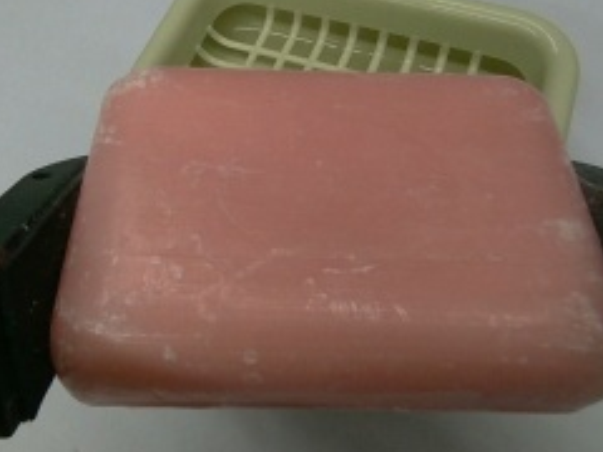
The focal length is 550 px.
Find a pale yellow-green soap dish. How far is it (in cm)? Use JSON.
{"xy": [548, 56], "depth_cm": 15.0}
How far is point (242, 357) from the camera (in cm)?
6.3
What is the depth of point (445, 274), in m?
0.068
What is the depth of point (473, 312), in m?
0.065
